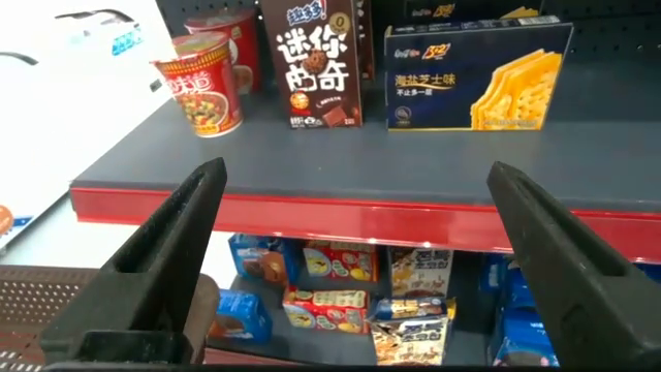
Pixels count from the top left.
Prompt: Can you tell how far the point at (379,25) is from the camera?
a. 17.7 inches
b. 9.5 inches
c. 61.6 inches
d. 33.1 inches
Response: a

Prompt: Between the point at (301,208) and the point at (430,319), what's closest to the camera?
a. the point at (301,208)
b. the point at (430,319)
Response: a

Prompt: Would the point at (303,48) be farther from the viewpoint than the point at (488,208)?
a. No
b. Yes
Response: b

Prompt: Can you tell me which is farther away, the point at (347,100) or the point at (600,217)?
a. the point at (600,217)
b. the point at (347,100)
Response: b

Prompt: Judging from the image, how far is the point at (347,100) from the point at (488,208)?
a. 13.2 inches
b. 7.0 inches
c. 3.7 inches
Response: b

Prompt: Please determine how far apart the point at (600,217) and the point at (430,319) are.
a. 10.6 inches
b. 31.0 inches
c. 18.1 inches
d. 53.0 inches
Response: a

